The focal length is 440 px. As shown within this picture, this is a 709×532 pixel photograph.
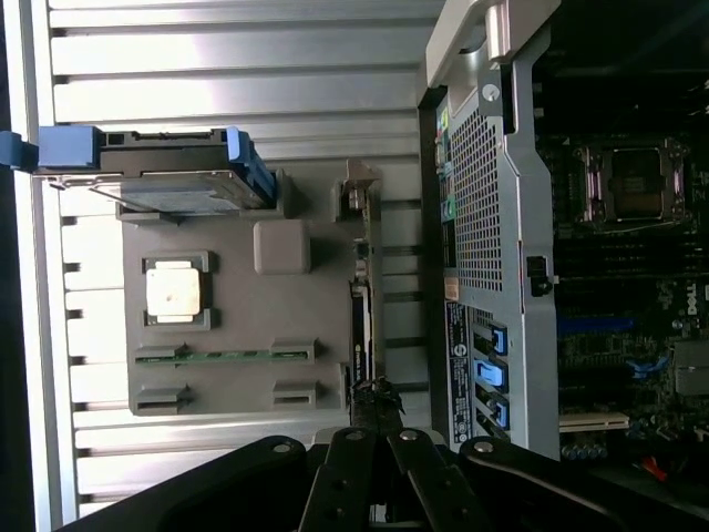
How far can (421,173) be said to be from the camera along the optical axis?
0.364 meters

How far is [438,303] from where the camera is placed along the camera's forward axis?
1.199 ft

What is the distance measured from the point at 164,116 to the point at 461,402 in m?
0.350

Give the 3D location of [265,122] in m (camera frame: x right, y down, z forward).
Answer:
(-0.076, -0.128, 0.374)

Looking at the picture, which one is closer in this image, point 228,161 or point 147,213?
point 228,161

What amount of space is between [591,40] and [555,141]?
3.17 inches

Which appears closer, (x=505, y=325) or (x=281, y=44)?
(x=505, y=325)

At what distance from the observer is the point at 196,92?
0.373m

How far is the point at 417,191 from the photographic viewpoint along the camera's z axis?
37.9cm

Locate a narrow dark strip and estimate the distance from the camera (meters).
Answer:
(362,310), 0.297 meters

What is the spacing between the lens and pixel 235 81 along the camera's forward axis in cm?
37.3

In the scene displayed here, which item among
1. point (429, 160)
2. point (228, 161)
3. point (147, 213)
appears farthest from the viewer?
point (429, 160)

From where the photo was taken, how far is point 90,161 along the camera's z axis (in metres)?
0.213

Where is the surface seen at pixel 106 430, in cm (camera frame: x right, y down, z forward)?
(-21.4, 13.8, 37.4)

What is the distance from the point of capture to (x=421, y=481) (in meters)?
0.086

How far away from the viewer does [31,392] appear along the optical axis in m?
0.369

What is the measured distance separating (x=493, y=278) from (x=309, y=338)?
177mm

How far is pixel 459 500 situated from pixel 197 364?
0.328m
